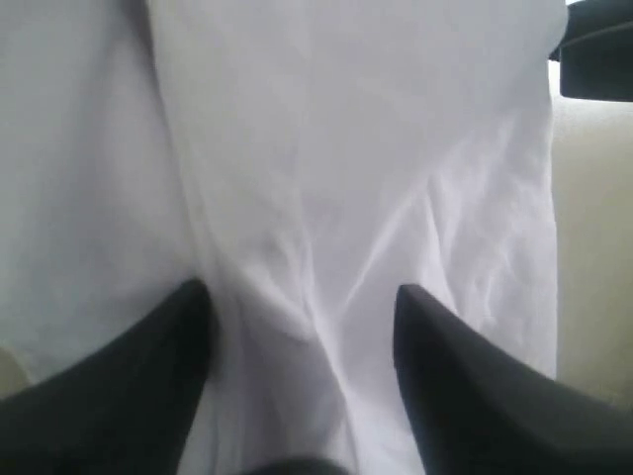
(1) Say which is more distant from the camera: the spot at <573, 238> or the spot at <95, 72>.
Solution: The spot at <573, 238>
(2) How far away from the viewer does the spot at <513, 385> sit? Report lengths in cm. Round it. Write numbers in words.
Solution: Eight centimetres
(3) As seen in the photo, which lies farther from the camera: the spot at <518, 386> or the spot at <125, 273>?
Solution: The spot at <125, 273>
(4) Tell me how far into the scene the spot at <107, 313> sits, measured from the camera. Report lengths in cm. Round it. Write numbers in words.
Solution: Thirteen centimetres
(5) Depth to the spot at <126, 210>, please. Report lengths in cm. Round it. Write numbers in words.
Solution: Thirteen centimetres
